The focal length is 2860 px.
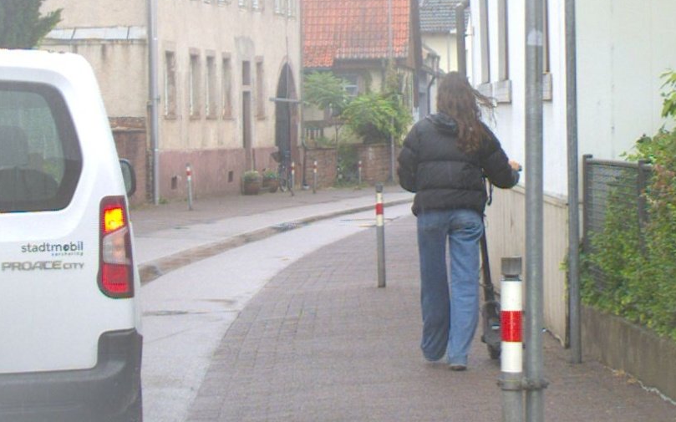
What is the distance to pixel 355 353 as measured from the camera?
18.4 m

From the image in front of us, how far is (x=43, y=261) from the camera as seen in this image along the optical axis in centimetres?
1119

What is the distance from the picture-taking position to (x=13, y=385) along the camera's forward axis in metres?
11.1

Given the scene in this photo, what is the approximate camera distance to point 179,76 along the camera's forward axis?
6484cm

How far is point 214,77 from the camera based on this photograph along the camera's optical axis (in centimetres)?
6922

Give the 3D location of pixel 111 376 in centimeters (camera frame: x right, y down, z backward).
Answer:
(-88, 64, -1119)

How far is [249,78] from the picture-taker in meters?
74.4

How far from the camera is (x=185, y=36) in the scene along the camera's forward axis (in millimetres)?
66206

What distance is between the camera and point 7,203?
11.2m

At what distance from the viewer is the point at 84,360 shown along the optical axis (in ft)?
36.9
